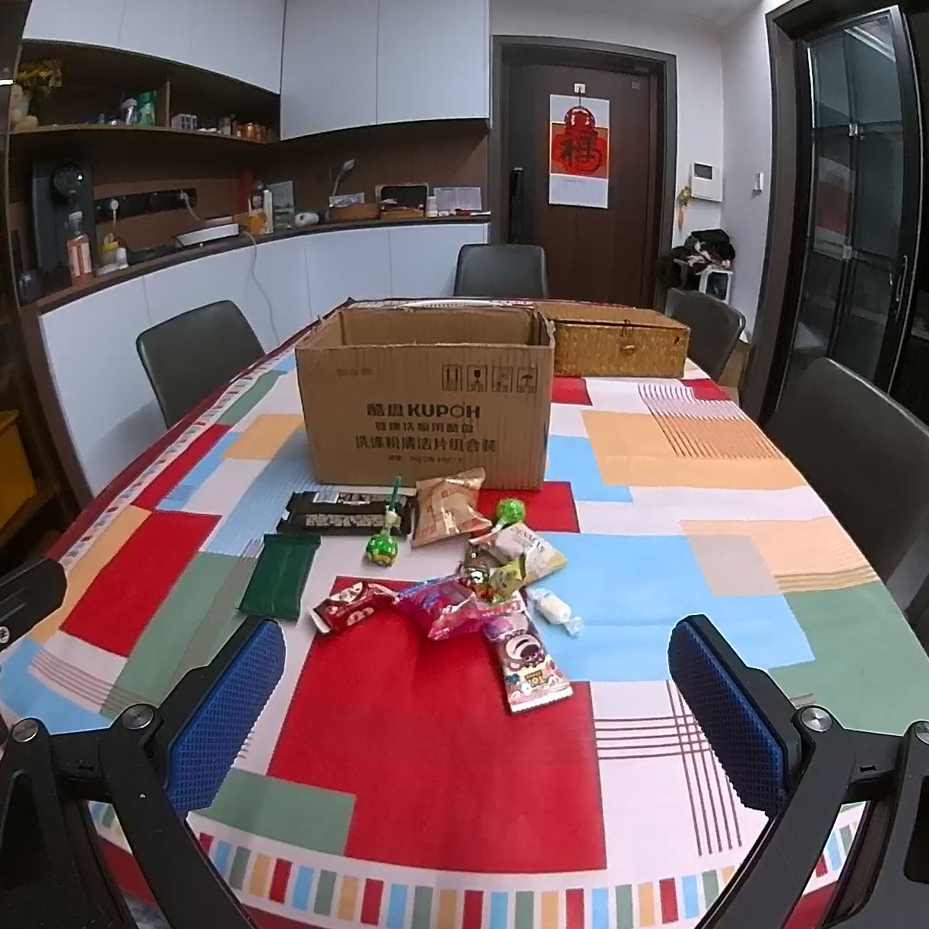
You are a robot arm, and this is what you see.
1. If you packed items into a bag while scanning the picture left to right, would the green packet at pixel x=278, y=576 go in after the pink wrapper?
no
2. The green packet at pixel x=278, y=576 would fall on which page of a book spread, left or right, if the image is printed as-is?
left
